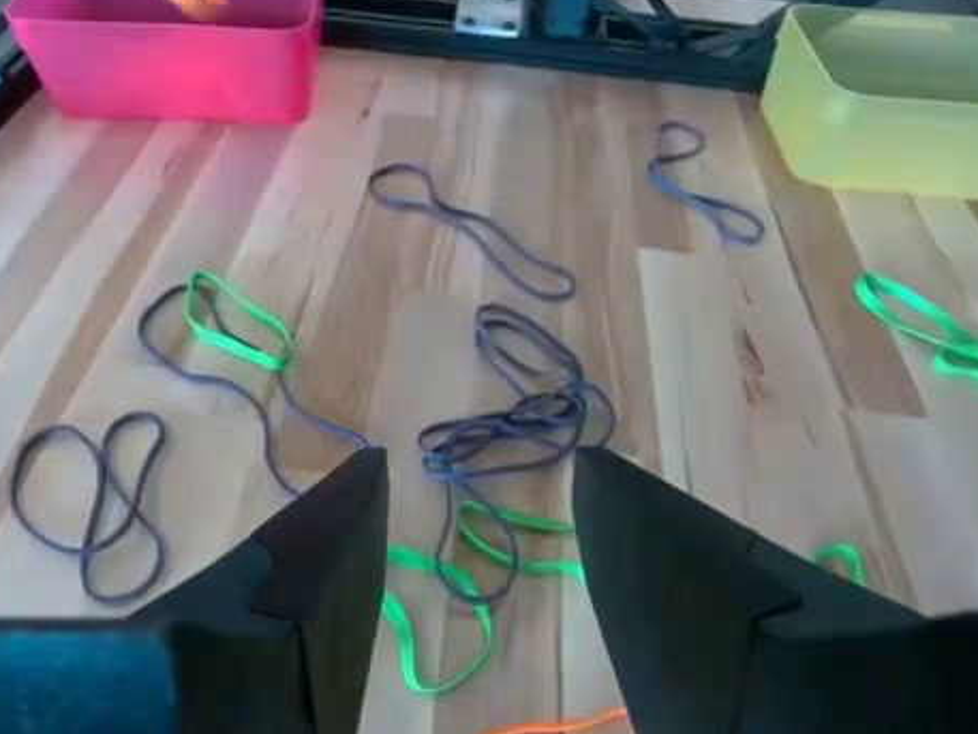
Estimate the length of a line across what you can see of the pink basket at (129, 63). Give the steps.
Actual size ≈ 17.5 cm
Edge pixels: (22, 47), (315, 47)
Apparent size = 315 - 22 = 293 px
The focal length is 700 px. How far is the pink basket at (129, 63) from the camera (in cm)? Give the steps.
Distance = focal length × actual size / apparent size = 700 × 17.5 / 293 = 41.8 cm
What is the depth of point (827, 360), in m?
0.350
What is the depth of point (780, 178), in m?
0.452
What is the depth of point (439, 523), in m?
0.280
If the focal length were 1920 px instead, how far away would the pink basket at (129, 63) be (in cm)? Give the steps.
Distance = focal length × actual size / apparent size = 1920 × 17.5 / 293 = 114.7 cm
